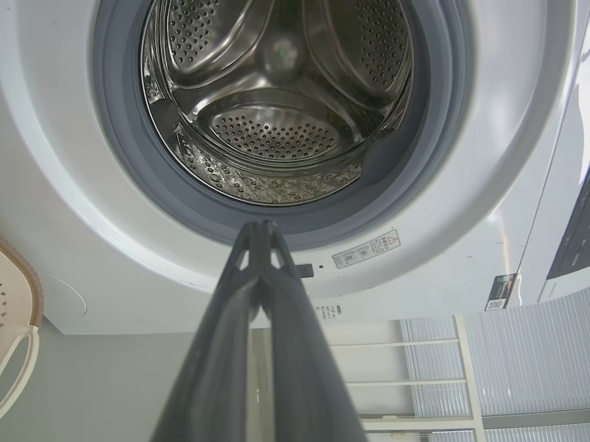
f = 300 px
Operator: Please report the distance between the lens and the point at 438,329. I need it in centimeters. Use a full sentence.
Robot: Along the camera's viewing axis, the point at 438,329 is 219.7 centimeters out.
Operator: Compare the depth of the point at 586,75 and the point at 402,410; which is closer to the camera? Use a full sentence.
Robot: Of the point at 586,75 and the point at 402,410, the camera is closer to the point at 586,75.
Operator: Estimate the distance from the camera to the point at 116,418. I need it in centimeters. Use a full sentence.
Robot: Looking through the camera, the point at 116,418 is about 62.7 centimeters away.
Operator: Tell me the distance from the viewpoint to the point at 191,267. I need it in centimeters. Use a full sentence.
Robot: The distance from the camera to the point at 191,267 is 39.8 centimeters.
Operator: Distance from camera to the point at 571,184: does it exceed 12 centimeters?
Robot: yep
